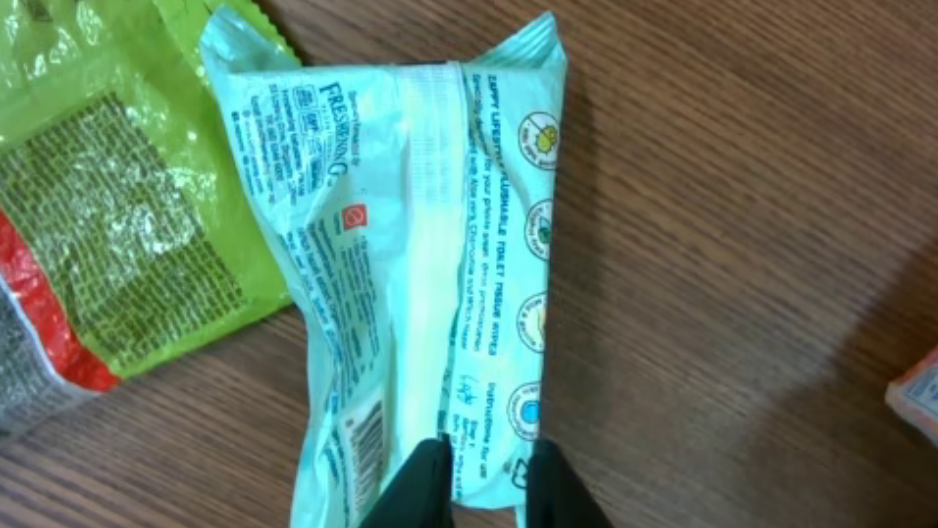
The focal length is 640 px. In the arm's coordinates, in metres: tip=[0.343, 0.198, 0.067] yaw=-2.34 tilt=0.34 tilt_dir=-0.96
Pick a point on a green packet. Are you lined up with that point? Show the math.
Green packet: pixel (69, 256)
Going straight down, the gripper lands at: (475, 382)
Error right in the image ~ -0.097 m
Error up in the image ~ 0.023 m
Image right, in the arm's axes = (cos(yaw), sin(yaw)) = (cos(-2.34), sin(-2.34)) = (-0.696, -0.718)
Image up, in the arm's axes = (-sin(yaw), cos(yaw)) = (0.718, -0.696)
Move = error right * image right + error up * image up = -0.097 * (-0.696, -0.718) + 0.023 * (0.718, -0.696) = (0.084, 0.054) m
Target = tip + move = (0.343, 0.198) + (0.084, 0.054) = (0.427, 0.252) m
Length of the move = sqrt(0.084**2 + 0.054**2) = 0.100 m
Lined up (within 0.02 m)? 0.100 >= 0.02, so no
